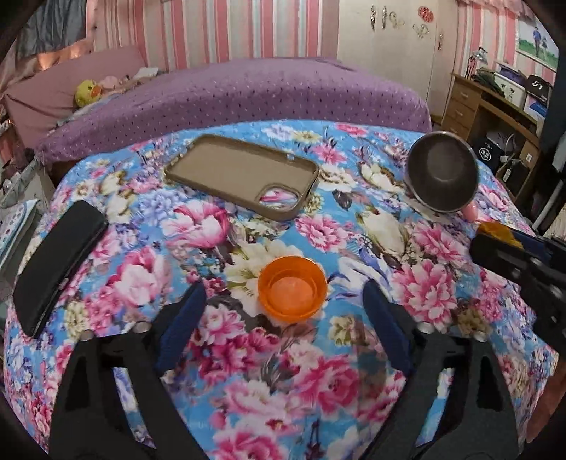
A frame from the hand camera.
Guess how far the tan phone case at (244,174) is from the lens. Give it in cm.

The depth is 19.6 centimetres.

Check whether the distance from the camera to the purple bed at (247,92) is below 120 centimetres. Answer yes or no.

Yes.

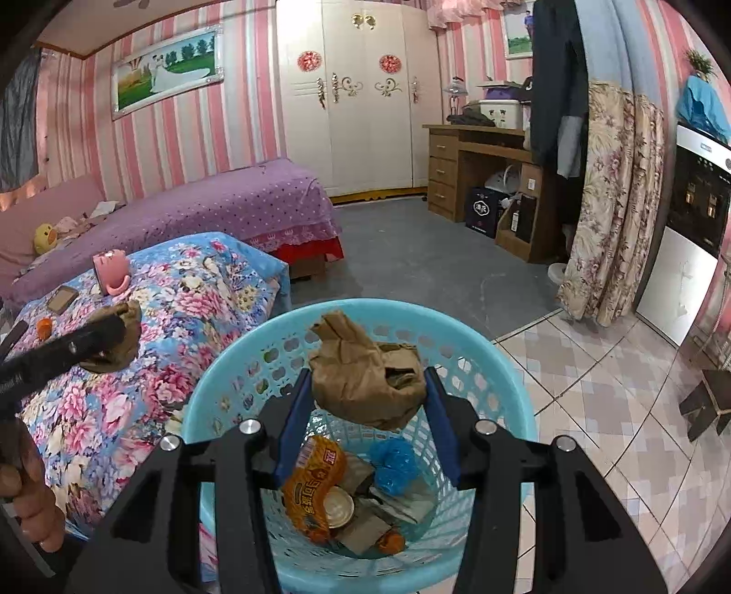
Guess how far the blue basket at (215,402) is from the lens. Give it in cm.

The depth is 19.2 centimetres.

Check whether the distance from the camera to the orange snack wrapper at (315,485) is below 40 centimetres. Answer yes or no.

Yes.

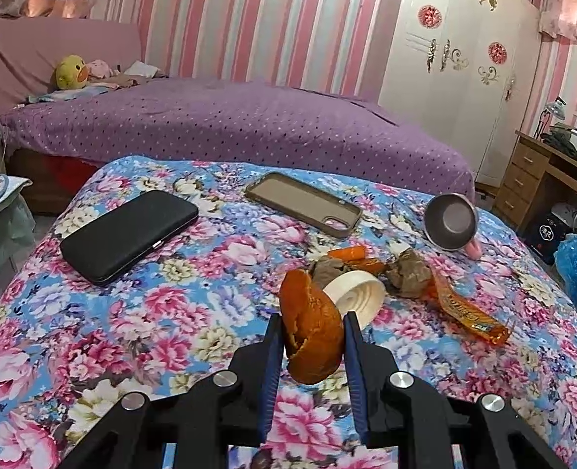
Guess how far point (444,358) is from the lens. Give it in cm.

The depth is 21.5 centimetres.

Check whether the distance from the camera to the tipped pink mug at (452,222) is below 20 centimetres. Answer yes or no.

No.

